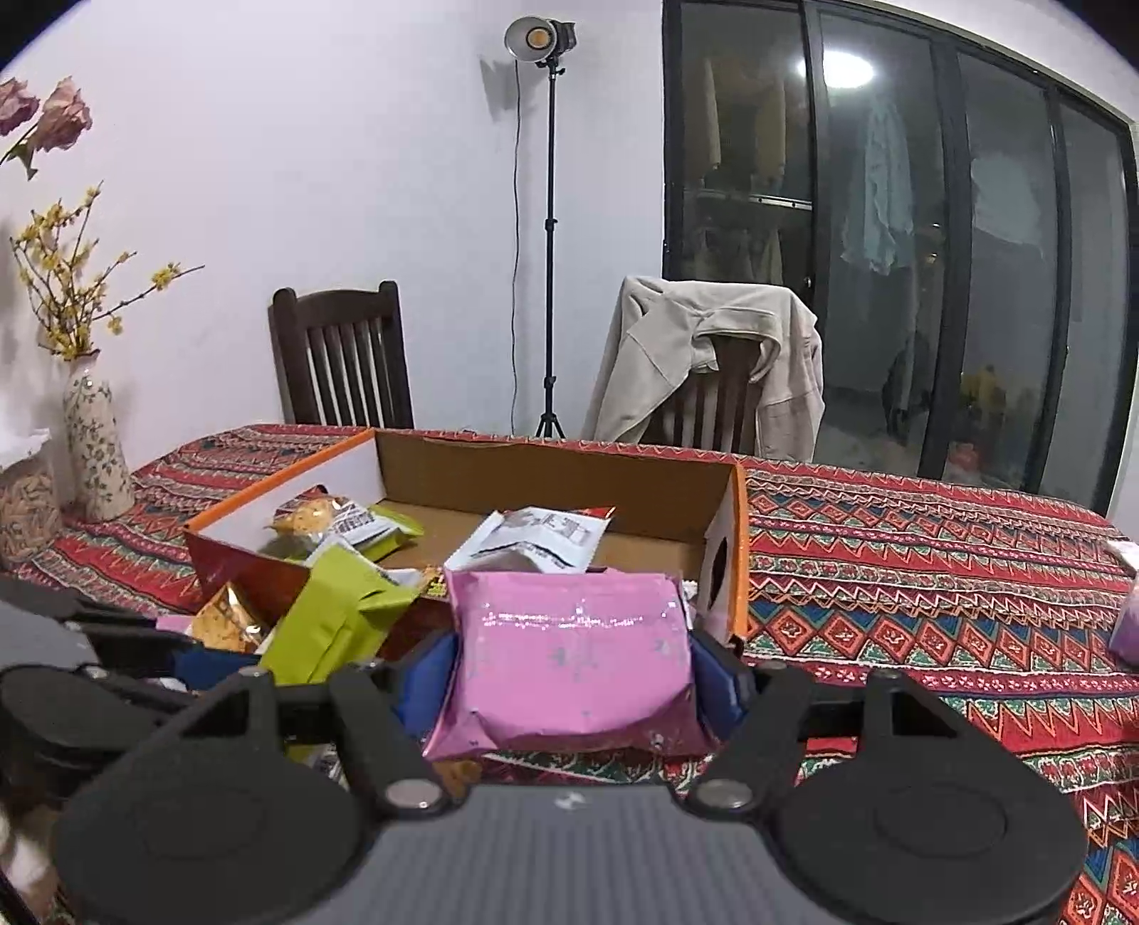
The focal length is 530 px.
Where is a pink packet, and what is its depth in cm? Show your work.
Pixel: (567, 663)
Edges: (455, 665), (690, 661)
Apparent size = sqrt((690 - 455)^2 + (665 - 661)^2) = 235 px
Real size: about 5.7 cm
Depth = focal length * real size / apparent size = 530 * 5.7 / 235 = 12.9 cm
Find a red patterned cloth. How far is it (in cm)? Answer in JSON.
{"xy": [994, 595], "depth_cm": 32.4}
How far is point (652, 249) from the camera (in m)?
1.692
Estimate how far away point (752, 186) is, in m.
1.676
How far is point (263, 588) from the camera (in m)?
0.255
